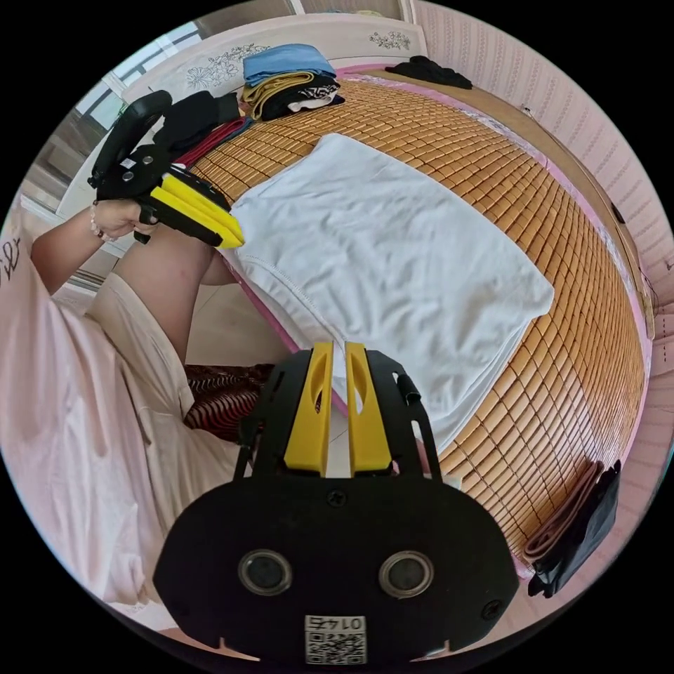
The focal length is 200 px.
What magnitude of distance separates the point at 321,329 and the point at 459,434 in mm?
188

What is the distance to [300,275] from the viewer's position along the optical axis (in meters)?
0.207

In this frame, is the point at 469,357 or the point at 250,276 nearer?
the point at 469,357

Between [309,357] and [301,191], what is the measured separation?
0.257 meters

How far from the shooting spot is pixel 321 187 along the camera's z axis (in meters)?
0.223

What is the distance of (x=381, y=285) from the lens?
0.196 meters

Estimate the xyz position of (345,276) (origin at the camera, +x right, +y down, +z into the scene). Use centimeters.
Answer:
(0.8, -7.1, 20.1)

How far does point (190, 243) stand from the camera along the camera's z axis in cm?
26.4

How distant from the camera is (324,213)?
0.214 m

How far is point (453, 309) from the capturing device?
0.602 feet

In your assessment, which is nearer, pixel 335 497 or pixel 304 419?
pixel 335 497

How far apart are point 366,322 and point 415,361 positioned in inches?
2.44

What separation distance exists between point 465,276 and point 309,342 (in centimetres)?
18.9

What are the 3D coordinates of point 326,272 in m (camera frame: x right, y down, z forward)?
(-0.012, -0.078, 0.203)

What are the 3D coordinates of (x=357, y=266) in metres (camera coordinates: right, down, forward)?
(0.021, -0.084, 0.201)

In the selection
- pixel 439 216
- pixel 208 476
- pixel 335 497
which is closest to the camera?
pixel 335 497

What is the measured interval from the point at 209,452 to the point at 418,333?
26.6 cm

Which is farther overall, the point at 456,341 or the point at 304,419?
the point at 456,341

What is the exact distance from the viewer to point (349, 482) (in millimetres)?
48

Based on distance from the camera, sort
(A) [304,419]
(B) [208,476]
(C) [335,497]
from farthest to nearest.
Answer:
(B) [208,476] > (A) [304,419] > (C) [335,497]

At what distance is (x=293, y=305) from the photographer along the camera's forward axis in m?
0.208

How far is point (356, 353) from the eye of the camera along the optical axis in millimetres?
106

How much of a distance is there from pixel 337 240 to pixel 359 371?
0.172 m
